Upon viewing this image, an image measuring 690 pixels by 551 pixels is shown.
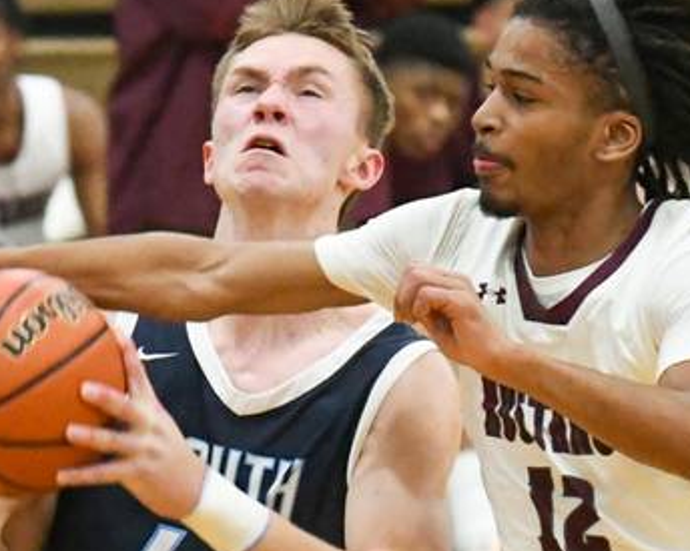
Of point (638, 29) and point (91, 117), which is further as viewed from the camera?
point (91, 117)

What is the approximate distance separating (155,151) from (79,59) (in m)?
3.47

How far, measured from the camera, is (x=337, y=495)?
257 inches

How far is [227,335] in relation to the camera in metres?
6.84

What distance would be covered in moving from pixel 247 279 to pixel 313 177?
0.36 m

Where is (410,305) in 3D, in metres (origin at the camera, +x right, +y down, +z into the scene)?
(0.07, 0.03, 6.17)

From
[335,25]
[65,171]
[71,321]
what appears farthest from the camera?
[65,171]

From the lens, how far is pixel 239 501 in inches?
230

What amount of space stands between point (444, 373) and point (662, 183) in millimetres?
389

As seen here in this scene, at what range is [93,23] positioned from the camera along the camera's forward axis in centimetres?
1742

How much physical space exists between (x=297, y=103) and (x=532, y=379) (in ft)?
2.96

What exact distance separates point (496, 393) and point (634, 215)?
27 centimetres

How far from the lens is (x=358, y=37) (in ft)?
23.4

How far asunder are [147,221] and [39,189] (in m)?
1.63

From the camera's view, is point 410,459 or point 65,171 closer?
point 410,459

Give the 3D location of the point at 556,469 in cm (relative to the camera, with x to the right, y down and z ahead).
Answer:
(25, 23, 662)

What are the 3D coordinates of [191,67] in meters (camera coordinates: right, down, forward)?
(-0.35, -0.48, 13.01)

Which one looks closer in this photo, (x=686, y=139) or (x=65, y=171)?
(x=686, y=139)

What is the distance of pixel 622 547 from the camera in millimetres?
6621

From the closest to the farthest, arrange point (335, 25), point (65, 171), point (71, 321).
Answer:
point (71, 321)
point (335, 25)
point (65, 171)

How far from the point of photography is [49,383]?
18.9 ft

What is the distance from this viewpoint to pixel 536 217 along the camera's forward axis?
6728 millimetres

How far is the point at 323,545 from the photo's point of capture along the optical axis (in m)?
6.03
